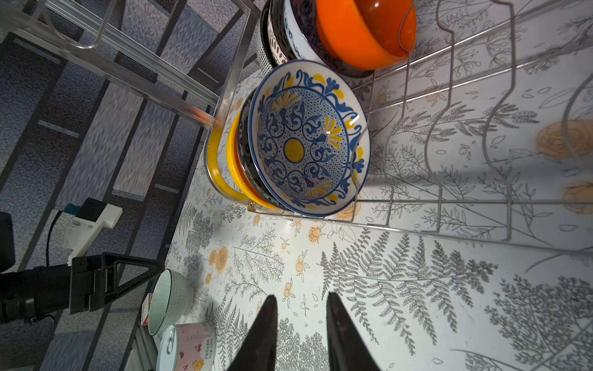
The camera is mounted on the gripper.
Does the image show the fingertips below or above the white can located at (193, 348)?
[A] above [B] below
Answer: [A]
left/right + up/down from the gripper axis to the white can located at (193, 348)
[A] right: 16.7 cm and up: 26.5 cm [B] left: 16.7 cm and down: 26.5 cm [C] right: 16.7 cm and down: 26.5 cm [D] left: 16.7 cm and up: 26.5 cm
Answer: [B]
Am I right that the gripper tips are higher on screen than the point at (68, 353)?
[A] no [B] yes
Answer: [B]
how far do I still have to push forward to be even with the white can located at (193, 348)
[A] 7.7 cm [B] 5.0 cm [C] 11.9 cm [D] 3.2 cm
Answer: [C]
